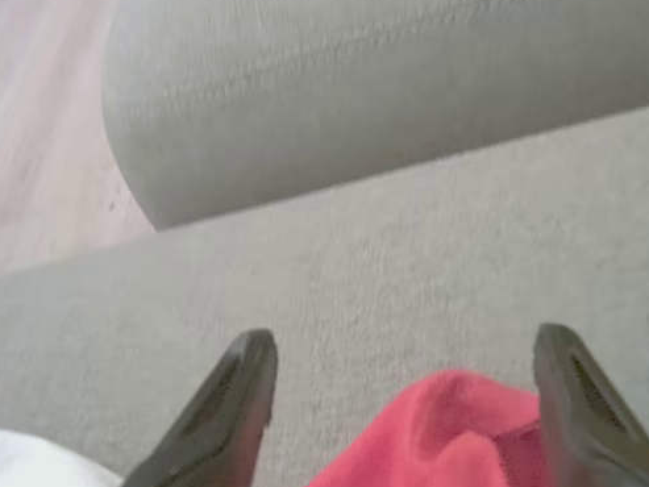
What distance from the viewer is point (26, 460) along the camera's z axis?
20.9 centimetres

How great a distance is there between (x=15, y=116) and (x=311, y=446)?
1.290m

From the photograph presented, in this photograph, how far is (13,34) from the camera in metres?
1.526

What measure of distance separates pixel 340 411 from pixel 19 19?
5.343ft

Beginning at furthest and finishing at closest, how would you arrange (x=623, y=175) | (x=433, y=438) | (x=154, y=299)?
1. (x=154, y=299)
2. (x=623, y=175)
3. (x=433, y=438)

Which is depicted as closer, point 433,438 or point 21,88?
point 433,438

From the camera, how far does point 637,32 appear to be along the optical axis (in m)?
0.335

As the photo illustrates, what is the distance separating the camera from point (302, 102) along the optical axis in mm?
405

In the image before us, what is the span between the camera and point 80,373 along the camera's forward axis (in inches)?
10.26

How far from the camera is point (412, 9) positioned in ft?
1.206

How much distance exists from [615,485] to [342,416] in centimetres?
12.4

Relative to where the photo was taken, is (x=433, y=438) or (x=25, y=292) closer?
(x=433, y=438)

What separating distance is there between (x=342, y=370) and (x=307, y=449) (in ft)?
0.089

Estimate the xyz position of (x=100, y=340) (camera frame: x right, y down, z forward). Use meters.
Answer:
(-0.090, 0.040, 0.271)

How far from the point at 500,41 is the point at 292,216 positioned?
0.165 m

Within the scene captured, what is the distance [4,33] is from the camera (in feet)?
5.121

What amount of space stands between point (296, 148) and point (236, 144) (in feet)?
0.135

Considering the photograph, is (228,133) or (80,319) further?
(228,133)

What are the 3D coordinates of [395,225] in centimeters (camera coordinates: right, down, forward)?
(2.7, -0.7, 24.4)

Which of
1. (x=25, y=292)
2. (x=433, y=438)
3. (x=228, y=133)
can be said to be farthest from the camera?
(x=228, y=133)

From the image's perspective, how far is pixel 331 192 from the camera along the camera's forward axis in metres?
0.287

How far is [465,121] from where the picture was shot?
0.382 m

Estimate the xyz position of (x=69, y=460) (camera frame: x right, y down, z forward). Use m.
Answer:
(-0.080, 0.068, 0.207)
